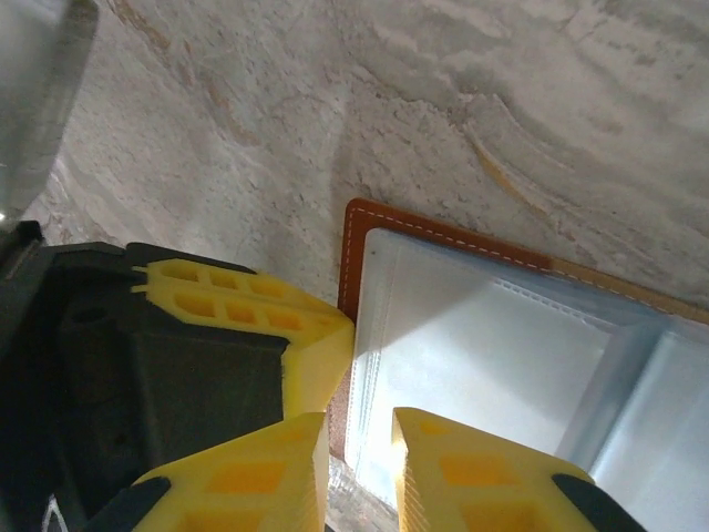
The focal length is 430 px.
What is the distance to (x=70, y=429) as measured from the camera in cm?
9.3

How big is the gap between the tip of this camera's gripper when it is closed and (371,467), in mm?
69

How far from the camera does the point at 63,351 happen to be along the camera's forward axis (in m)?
0.087

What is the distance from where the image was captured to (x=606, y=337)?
0.291 ft

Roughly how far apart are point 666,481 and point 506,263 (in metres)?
0.056

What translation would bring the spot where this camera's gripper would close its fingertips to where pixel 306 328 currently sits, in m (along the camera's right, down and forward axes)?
(-0.015, -0.019, 0.025)

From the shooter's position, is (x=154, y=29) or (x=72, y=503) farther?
(x=154, y=29)

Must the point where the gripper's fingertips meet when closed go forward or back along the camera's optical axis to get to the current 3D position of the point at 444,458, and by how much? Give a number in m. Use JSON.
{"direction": "back", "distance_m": 0.023}

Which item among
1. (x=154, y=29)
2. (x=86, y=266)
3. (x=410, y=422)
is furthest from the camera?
(x=154, y=29)

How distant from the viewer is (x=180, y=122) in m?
0.170

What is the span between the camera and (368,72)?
0.372 feet

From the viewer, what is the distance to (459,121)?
10.3 cm

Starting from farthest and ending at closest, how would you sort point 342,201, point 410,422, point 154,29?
point 154,29 → point 342,201 → point 410,422

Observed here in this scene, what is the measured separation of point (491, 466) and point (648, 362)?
43mm

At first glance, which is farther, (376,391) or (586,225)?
(376,391)

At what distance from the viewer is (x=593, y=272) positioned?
0.312 feet

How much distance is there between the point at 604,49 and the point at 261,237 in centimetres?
12.0

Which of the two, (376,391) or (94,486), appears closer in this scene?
(94,486)

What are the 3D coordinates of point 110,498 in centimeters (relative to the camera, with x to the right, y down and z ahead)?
(-6.1, 5.7, 10.6)

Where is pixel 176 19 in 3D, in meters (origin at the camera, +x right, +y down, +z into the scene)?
(-0.063, -0.087, 0.151)

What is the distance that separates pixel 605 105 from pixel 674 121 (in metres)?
0.012

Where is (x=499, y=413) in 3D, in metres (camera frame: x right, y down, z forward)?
(0.036, 0.037, 0.109)

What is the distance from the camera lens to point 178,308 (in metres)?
0.102

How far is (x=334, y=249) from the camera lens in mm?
142

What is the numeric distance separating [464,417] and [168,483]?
78 mm

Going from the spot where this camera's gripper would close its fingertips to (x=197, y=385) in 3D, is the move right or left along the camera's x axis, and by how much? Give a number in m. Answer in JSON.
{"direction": "left", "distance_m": 0.037}
